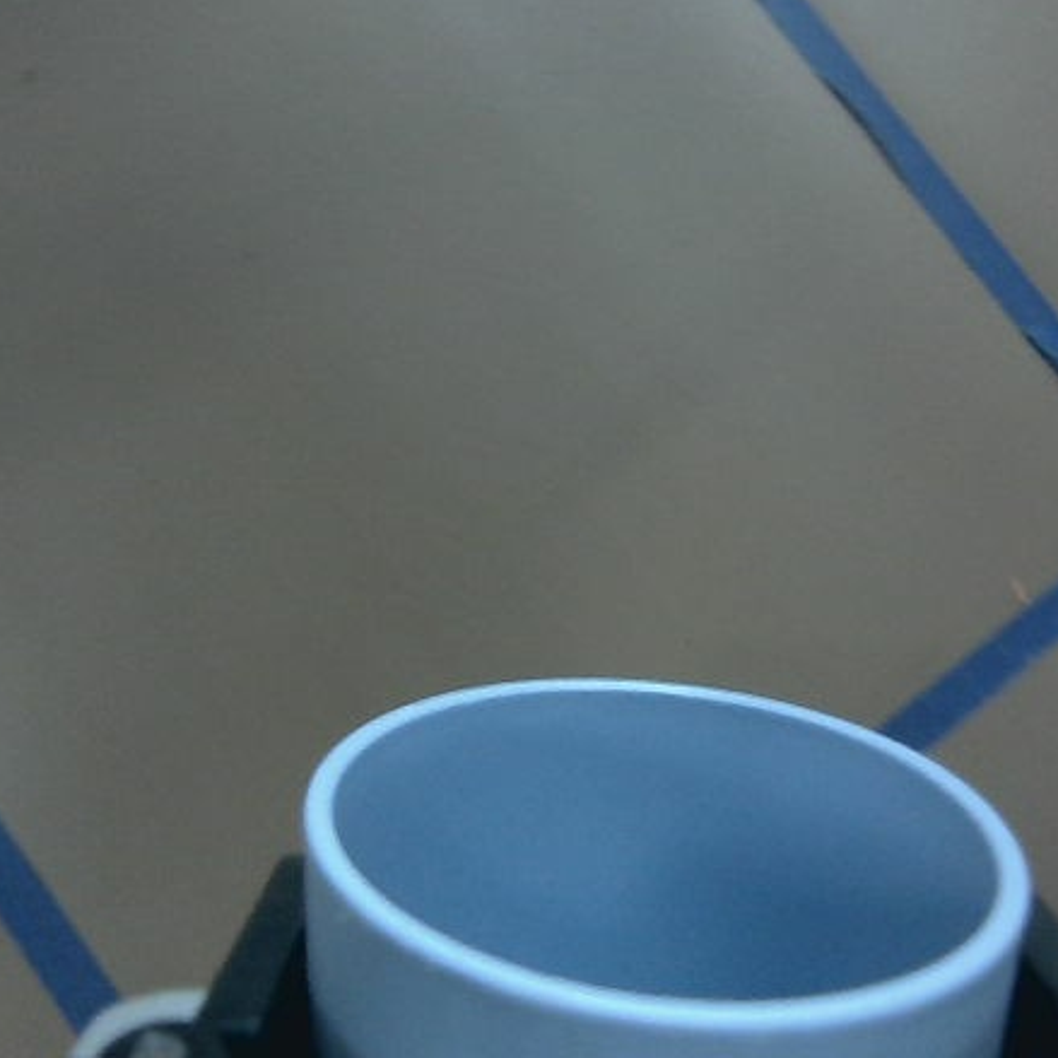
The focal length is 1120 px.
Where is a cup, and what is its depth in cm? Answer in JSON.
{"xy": [557, 866], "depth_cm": 15.8}
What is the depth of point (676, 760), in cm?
16.3
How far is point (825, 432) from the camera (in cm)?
23.6
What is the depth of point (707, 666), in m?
0.225
